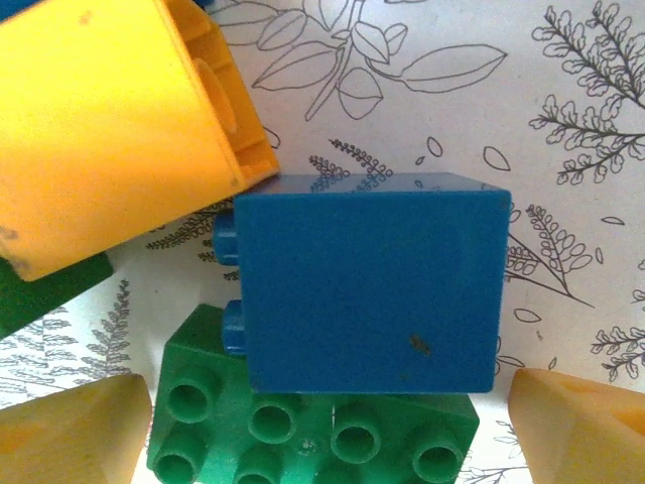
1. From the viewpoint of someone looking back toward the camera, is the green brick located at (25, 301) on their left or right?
right
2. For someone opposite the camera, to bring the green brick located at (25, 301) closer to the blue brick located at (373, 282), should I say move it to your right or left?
left
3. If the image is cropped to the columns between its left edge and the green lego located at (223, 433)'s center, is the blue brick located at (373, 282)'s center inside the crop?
no
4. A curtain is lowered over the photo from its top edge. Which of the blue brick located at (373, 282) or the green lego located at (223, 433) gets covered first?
the blue brick
